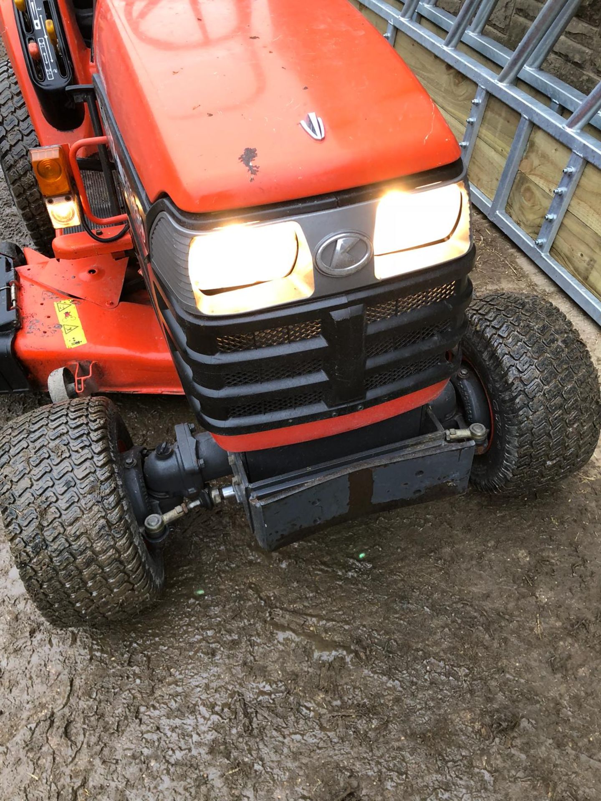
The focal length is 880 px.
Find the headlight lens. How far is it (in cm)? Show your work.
Position in the image: (250, 268)
Edges: (190, 275), (311, 258)
Size in the image = √((311 − 190)² + (275 − 258)²) = 122 px
Actual size ≈ 17.4 cm
Depth = focal length × actual size ÷ size in the image = 880 × 17.4 ÷ 122 = 125.5 cm
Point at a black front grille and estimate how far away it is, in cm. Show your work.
Position in the image: (319, 352)
Edges: (182, 381), (463, 323)
Size in the image = √((463 − 182)² + (381 − 323)²) = 287 px
Actual size ≈ 45.3 cm
Depth = focal length × actual size ÷ size in the image = 880 × 45.3 ÷ 287 = 138.9 cm
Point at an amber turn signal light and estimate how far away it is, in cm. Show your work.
Position in the image: (51, 170)
Edges: (42, 147), (59, 194)
Size in the image = √((59 − 42)² + (194 − 147)²) = 50 px
Actual size ≈ 10.3 cm
Depth = focal length × actual size ÷ size in the image = 880 × 10.3 ÷ 50 = 181.3 cm
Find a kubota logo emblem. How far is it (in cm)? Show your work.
Position in the image: (343, 254)
Edges: (316, 263), (371, 244)
Size in the image = √((371 − 316)² + (263 − 244)²) = 58 px
Actual size ≈ 8.5 cm
Depth = focal length × actual size ÷ size in the image = 880 × 8.5 ÷ 58 = 129.0 cm
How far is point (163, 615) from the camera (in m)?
1.826
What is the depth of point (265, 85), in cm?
134.7
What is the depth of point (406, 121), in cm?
130.8
